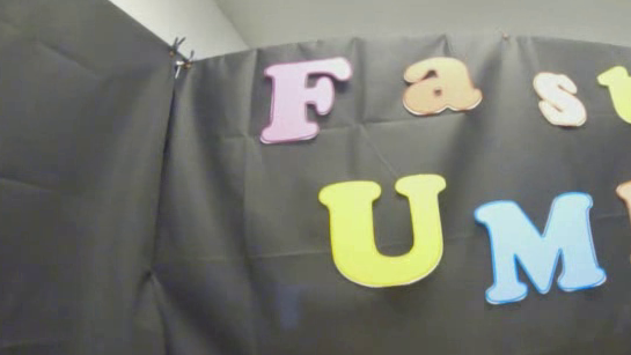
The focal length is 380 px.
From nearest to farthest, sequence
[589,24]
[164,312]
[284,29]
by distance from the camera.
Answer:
[164,312] < [589,24] < [284,29]

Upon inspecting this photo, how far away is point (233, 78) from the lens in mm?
1351

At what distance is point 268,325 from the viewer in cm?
95.1

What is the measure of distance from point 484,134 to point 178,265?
104.4 centimetres

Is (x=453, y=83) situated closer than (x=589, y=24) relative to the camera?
Yes

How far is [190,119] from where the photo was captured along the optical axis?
4.274 ft

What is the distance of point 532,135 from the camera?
3.208 feet

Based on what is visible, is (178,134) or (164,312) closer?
(164,312)

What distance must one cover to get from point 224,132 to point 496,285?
39.90 inches

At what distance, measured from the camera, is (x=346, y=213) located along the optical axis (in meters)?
1.01

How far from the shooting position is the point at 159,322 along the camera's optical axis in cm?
98.5

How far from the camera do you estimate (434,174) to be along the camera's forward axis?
3.298 feet

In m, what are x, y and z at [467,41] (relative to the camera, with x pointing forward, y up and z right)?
(1.210, 0.596, 0.524)

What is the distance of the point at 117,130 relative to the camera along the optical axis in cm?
106.4

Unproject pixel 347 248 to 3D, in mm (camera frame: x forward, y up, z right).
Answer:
(970, -214, 83)

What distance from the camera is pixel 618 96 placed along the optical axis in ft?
3.15

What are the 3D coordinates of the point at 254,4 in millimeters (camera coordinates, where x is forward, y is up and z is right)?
(3120, 1840, -677)

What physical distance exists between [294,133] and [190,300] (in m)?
0.67

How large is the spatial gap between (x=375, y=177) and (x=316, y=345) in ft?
1.83

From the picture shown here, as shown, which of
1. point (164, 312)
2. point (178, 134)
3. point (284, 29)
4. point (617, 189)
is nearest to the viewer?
point (617, 189)

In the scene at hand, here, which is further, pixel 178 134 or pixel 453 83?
pixel 178 134

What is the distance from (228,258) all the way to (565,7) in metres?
2.96

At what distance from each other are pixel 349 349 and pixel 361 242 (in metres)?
0.33
